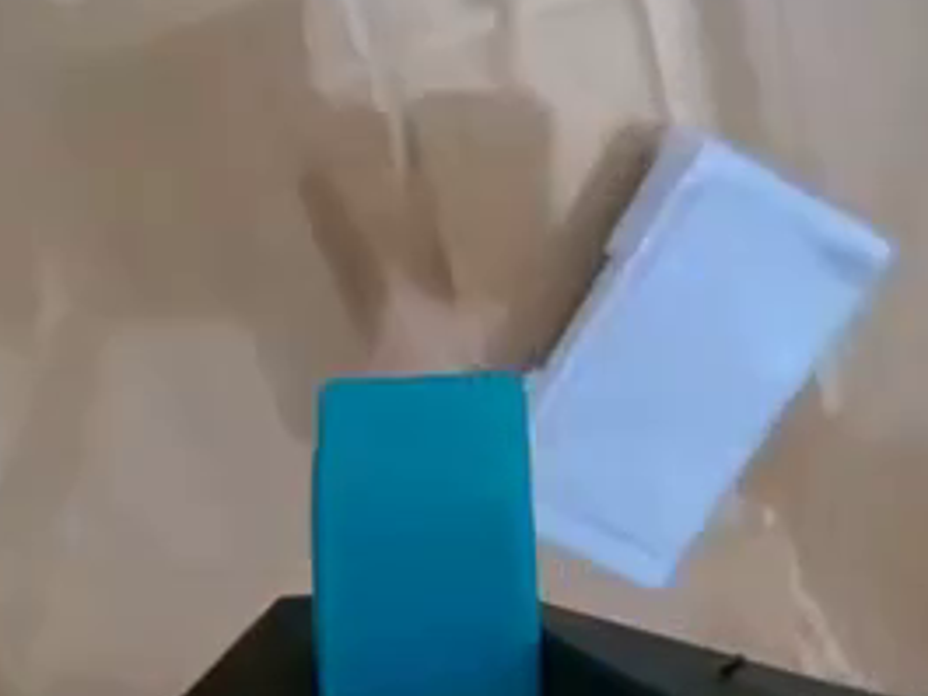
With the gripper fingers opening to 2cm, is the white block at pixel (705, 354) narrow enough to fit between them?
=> Nope.
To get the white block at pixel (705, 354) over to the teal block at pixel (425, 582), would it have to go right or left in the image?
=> left
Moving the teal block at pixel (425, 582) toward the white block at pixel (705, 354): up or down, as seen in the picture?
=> up
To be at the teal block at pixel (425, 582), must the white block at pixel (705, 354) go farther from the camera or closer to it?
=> closer
